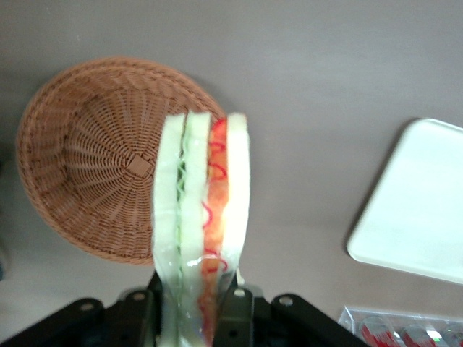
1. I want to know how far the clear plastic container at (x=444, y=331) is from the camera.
Roughly 575 millimetres
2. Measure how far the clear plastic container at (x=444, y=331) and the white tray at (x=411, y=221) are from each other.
Roughly 282 millimetres
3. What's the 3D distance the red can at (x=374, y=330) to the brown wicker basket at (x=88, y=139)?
Roughly 605 millimetres
